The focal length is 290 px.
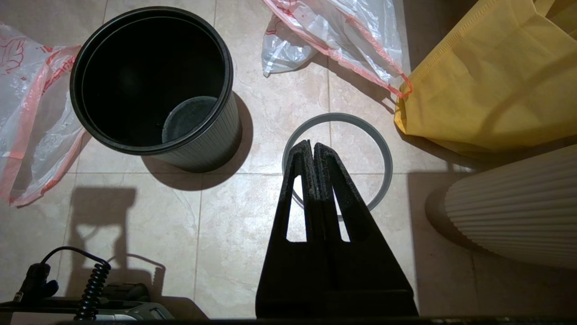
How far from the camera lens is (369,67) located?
2.175 feet

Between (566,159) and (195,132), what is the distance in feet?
1.579

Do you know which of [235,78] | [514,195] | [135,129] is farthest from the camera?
[235,78]

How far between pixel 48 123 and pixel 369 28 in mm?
742

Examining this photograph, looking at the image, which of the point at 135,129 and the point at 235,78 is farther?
the point at 235,78

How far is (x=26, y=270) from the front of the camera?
64.3 centimetres

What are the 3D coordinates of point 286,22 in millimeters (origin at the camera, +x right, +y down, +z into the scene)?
(-5, -312, 637)

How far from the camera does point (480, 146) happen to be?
22.52 inches

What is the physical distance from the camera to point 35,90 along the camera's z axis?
0.612 metres

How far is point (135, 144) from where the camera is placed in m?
0.543

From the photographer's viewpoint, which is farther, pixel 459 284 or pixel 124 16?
pixel 459 284

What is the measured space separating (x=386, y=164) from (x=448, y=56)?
26.8 centimetres

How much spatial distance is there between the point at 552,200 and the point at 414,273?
0.349 m

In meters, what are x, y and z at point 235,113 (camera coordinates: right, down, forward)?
(-0.111, -0.105, 0.606)

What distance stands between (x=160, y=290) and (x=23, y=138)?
0.444m

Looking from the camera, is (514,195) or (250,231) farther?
(250,231)

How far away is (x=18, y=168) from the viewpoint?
632mm

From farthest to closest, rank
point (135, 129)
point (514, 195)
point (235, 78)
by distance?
point (235, 78) > point (135, 129) > point (514, 195)

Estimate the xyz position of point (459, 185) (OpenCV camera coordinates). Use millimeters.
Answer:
(332, 43, 559)

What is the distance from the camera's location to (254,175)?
695mm

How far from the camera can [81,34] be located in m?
0.763

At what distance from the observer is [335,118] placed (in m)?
0.715

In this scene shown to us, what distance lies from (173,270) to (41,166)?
0.394 metres
